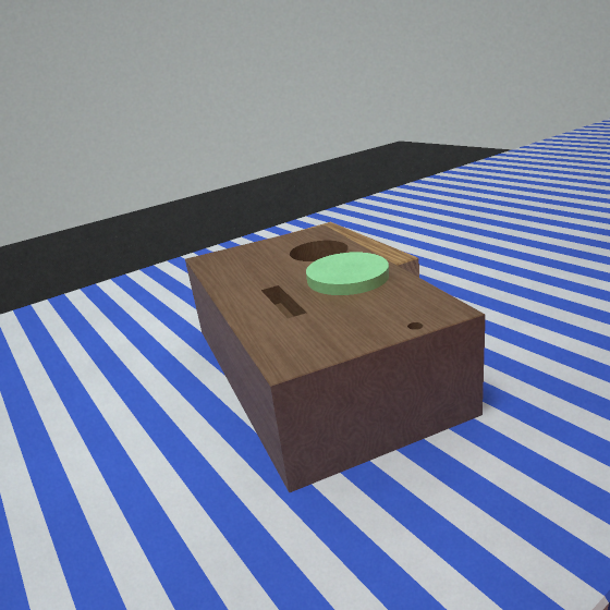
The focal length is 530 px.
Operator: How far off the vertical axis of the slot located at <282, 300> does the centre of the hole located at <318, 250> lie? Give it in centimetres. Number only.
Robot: 8.7
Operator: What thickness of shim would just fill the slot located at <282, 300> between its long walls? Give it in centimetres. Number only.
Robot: 1.2
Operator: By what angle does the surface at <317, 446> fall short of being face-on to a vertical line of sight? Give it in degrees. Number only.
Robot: 90
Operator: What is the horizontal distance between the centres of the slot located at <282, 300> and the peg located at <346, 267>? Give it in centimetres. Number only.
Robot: 4.9
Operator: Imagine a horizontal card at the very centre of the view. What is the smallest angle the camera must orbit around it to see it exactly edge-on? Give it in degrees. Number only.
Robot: 26
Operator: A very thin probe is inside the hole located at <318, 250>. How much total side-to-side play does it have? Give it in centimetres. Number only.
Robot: 4.5
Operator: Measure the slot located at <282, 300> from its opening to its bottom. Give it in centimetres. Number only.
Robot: 1.3
